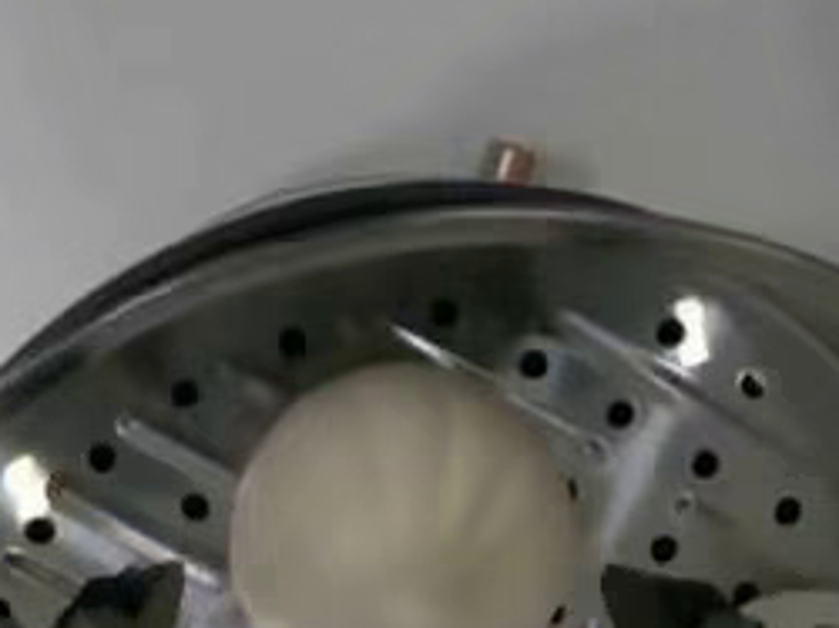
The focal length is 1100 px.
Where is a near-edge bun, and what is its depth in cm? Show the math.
Pixel: (401, 528)
Endpoints: (229, 525), (582, 525)
Span in pixels = 582 - 229 = 353 px
Real span ≈ 7.6 cm
Depth = focal length × real span / span in pixels = 1100 × 7.6 / 353 = 23.7 cm
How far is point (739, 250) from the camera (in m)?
0.18
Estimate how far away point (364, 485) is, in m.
0.22
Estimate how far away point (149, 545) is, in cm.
26.1
